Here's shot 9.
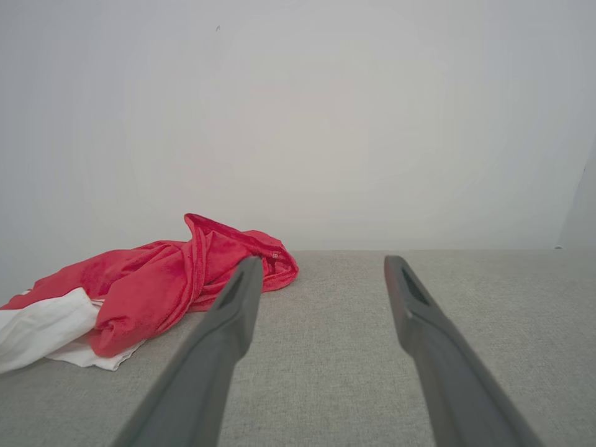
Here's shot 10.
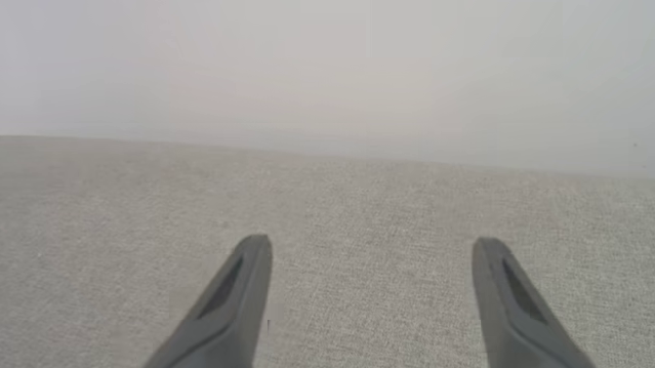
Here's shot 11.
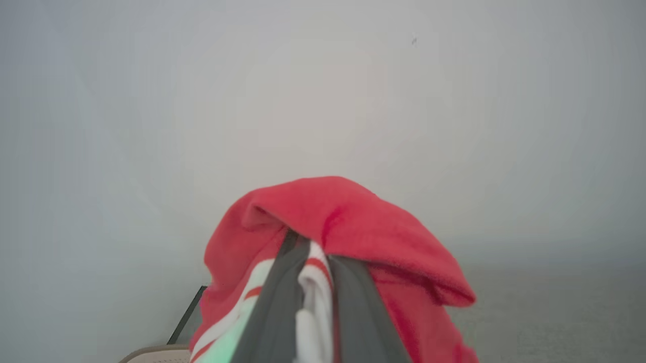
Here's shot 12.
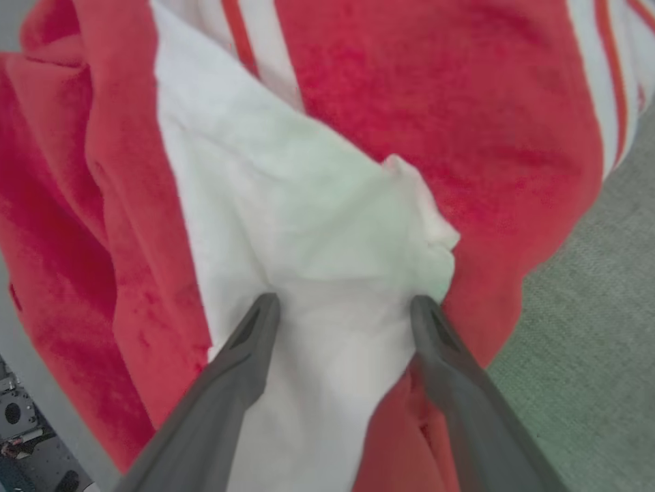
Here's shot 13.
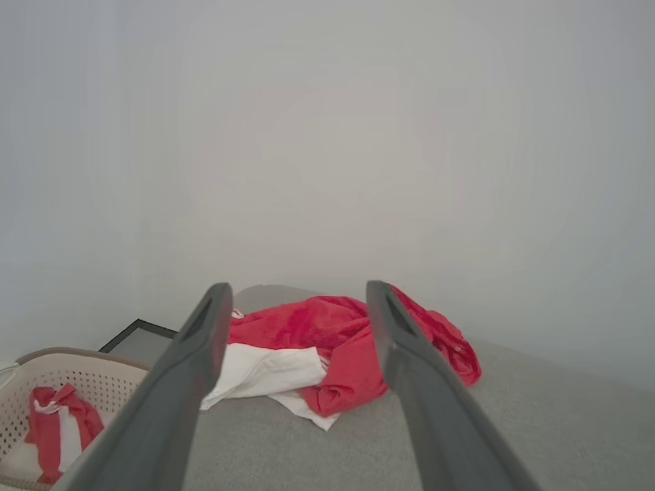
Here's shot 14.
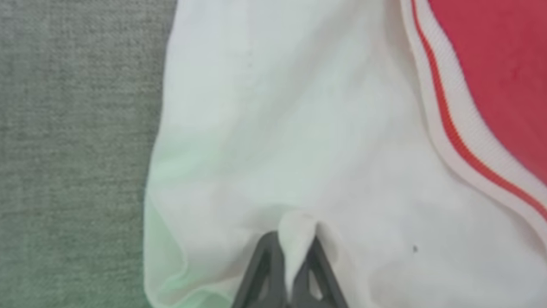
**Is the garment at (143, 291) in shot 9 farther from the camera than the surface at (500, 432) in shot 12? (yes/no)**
yes

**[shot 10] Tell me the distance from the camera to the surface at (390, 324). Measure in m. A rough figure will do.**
0.23m

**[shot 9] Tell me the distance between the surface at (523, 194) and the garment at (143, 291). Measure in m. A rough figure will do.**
0.73m

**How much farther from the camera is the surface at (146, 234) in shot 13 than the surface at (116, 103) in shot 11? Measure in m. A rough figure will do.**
0.26m

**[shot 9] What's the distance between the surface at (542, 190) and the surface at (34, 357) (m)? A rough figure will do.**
0.88m

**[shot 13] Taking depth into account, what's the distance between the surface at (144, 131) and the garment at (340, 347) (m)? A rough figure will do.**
0.58m

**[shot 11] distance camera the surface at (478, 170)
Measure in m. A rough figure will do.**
0.41m

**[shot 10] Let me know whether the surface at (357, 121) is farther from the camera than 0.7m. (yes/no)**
no

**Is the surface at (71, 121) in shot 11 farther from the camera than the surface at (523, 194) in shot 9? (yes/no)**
no

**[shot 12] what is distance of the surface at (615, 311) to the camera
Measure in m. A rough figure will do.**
0.10m

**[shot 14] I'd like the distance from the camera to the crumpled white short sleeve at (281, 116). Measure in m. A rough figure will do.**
0.11m

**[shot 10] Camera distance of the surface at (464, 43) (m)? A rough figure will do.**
0.47m

